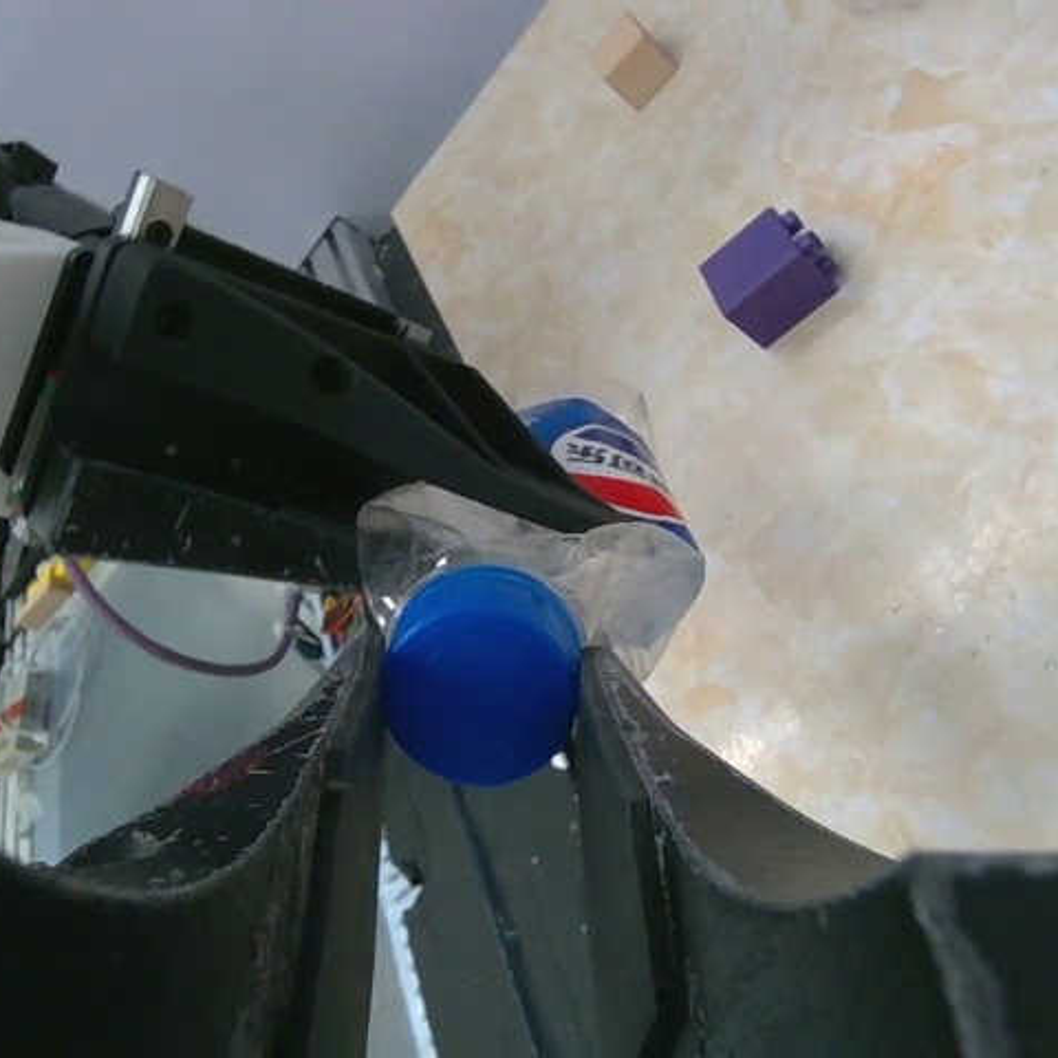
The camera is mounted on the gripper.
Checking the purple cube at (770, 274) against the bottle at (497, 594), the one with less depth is the bottle.
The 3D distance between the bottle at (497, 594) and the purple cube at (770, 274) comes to 0.276m.
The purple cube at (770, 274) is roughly 0.044m across.
